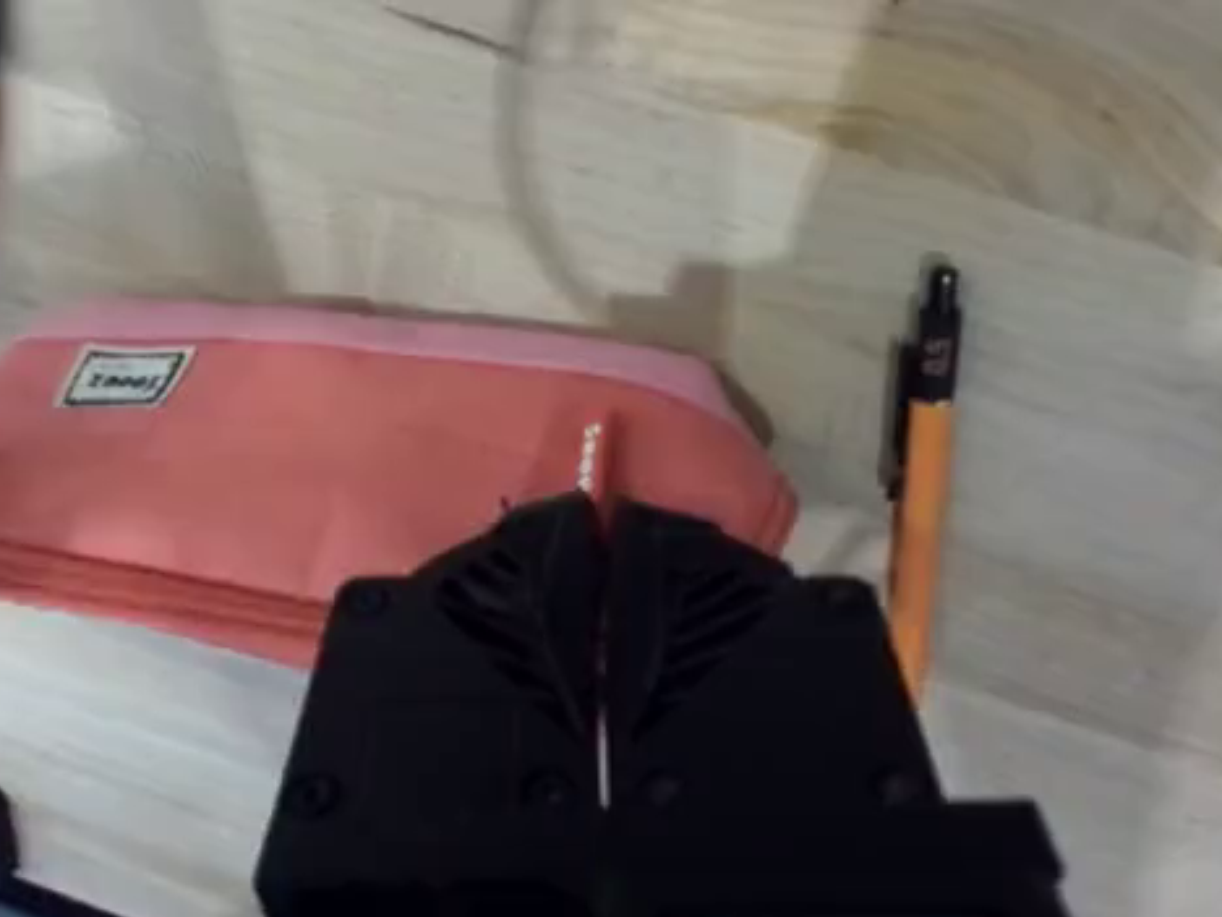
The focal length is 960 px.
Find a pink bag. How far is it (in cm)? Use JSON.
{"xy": [233, 455], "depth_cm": 22.7}
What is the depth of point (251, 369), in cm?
24.6
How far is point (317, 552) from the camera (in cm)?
21.8
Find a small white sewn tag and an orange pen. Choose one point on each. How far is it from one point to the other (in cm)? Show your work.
Small white sewn tag: at (124, 374), depth ≈ 25.3 cm
Orange pen: at (925, 387), depth ≈ 23.5 cm
Gap across the image ≈ 20.6 cm
Depth gap = 25.3 - 23.5 = 1.8 cm
Straight-line distance = sqrt(gap across the image^2 + depth gap^2) = sqrt(20.6^2 + 1.8^2) = 20.7 cm
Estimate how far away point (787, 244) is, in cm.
23.4
